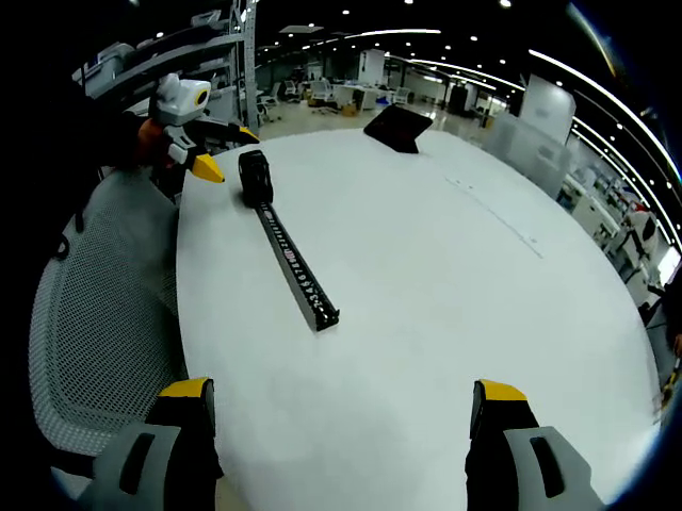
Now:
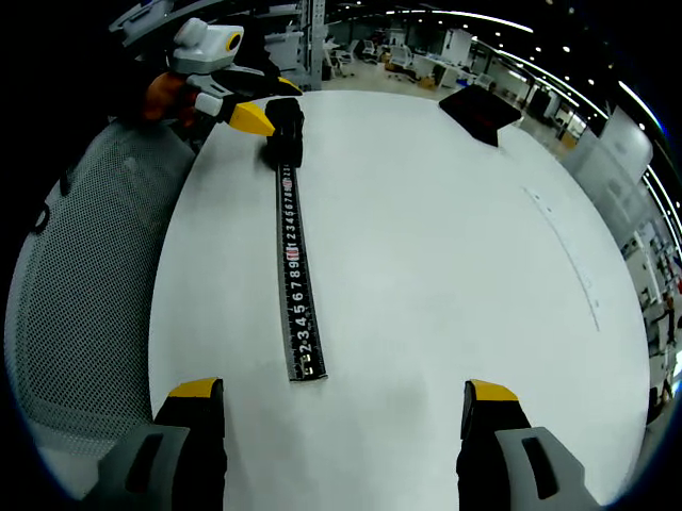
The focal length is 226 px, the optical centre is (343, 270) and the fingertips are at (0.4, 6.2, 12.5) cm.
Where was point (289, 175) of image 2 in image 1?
[267, 208]
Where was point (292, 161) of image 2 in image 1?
[266, 199]
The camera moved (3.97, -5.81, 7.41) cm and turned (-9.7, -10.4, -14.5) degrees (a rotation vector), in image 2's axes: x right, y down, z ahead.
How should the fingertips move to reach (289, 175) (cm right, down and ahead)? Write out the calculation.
Match in image 1: (267, 208)
Lens distortion: small
Corrected for the turn = (267, 208) rotated by (9.7, 10.4, 14.5) degrees = (330, 155)
Disparity in x = 330 − 289 = 41 px
Pixels from centre = 330 − 343 = -13 px
Depth = (focal length × move right − pixels from centre × move ahead) / disparity = (226 × 3.97 − (-13) × 7.41) / 41 = (897.22 − (-96.33)) / 41 = 993.55 / 41 = 24.2 cm
Right of the camera ≈ -6.3 cm
Down from the camera ≈ -11.2 cm
From the fingertips = (right, down, depth) − fingertips = (-6.3, -11.2, 24.2) − (0.4, 6.2, 12.5) = (-6.7, -17.4, 11.7) cm
Is that point where the fingertips would close? no
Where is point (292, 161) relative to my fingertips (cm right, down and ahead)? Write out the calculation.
Match in image 1: (266, 199)
Lens distortion: small
Corrected for the turn = (266, 199) rotated by (9.7, 10.4, 14.5) degrees = (331, 145)
Disparity in x = 331 − 292 = 39 px
Pixels from centre = 331 − 343 = -12 px
Depth = (focal length × move right − pixels from centre × move ahead) / disparity = (226 × 3.97 − (-12) × 7.41) / 39 = (897.22 − (-88.92)) / 39 = 986.14 / 39 = 25.3 cm
Right of the camera ≈ -6.3 cm
Down from the camera ≈ -13.6 cm
From the fingertips = (right, down, depth) − fingertips = (-6.3, -13.6, 25.3) − (0.4, 6.2, 12.5) = (-6.7, -19.8, 12.8) cm
Is that point where the fingertips would close? no
